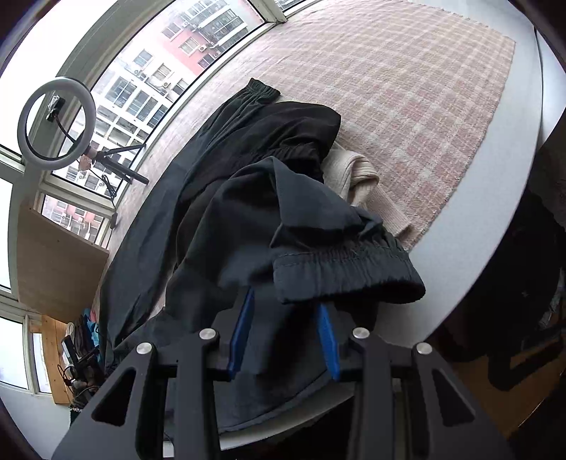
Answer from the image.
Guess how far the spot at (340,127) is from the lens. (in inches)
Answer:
That's 10.1 inches.
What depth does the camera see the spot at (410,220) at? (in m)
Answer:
Roughly 0.191 metres.
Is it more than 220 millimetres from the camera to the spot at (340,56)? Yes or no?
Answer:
yes
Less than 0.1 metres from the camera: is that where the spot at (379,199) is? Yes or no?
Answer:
no
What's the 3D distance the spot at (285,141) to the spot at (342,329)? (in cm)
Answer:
About 17.0 centimetres, straight-line.
